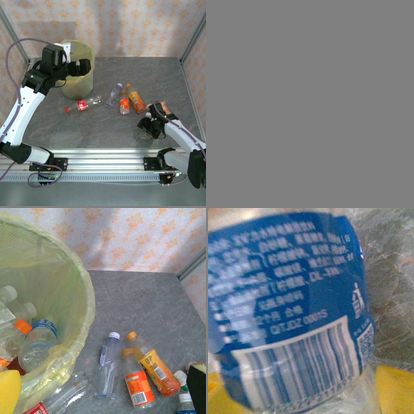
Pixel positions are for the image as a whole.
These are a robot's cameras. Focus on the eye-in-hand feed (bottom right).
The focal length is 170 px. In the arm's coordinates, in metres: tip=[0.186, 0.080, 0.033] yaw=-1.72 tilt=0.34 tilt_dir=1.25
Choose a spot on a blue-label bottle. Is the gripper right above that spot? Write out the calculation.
Blue-label bottle: at (281, 302)
Spot straight below the gripper: (323, 351)
Gap right in the picture ~ 0.000 m
Gap up in the picture ~ 0.052 m
Picture right, in the arm's axes = (cos(yaw), sin(yaw)) = (cos(-1.72), sin(-1.72)) = (-0.149, -0.989)
Picture up, in the arm's axes = (-sin(yaw), cos(yaw)) = (0.989, -0.149)
Move = gap right * picture right + gap up * picture up = 0.000 * (-0.149, -0.989) + 0.052 * (0.989, -0.149) = (0.051, -0.008) m
Target = tip + move = (0.186, 0.080) + (0.051, -0.008) = (0.237, 0.072) m
Length of the move = sqrt(0.051**2 + (-0.008)**2) = 0.052 m
Lined up (within 0.02 m)? 0.052 >= 0.02, so no
